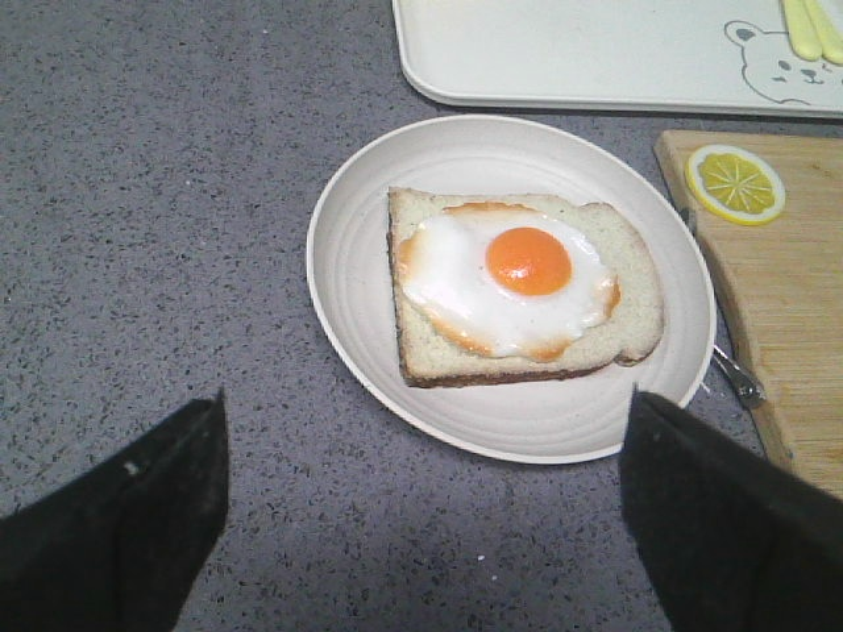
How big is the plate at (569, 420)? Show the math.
True size ≈ 19.5 cm
Opposite edges: (315, 211), (705, 367)
Size in pixels = sqrt((705 - 315)^2 + (367 - 211)^2) = 420 px
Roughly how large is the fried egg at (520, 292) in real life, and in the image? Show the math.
True size ≈ 8.8 cm
Opposite edges: (445, 211), (568, 345)
Size in pixels = sqrt((568 - 445)^2 + (345 - 211)^2) = 182 px
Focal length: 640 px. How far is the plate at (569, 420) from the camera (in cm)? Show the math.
Depth = focal length * true size / size in pixels = 640 * 19.5 / 420 = 29.7 cm
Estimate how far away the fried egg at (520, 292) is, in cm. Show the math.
Depth = focal length * true size / size in pixels = 640 * 8.8 / 182 = 30.9 cm
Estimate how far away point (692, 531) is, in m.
0.085
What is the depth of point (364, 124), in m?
0.384
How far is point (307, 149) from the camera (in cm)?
36.6
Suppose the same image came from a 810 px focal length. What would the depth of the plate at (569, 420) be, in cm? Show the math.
Depth = focal length * true size / size in pixels = 810 * 19.5 / 420 = 37.6 cm
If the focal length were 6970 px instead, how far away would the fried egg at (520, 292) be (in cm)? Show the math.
Depth = focal length * true size / size in pixels = 6970 * 8.8 / 182 = 337.0 cm
